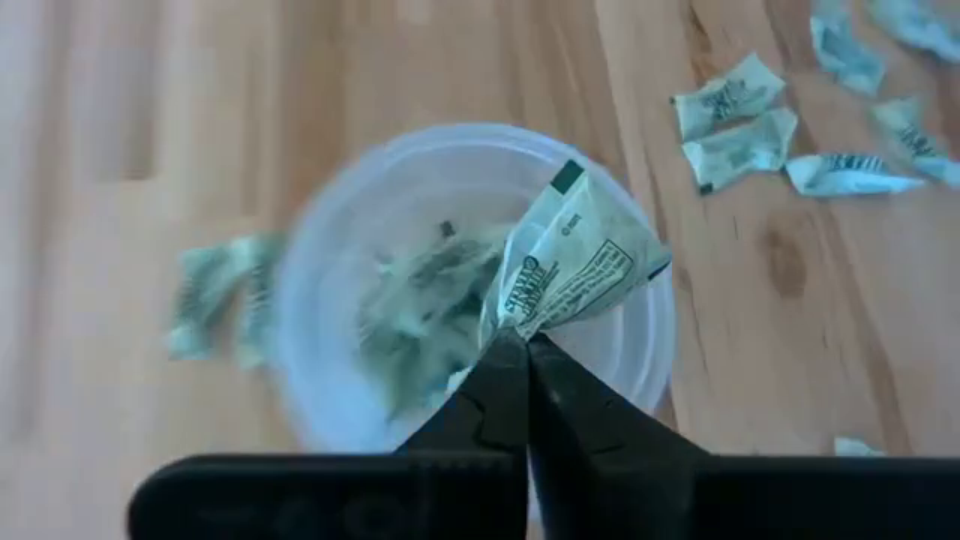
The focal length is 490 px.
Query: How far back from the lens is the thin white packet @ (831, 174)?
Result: It's about 22.7 centimetres away.
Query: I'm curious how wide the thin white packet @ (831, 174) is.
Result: Approximately 1.8 centimetres.
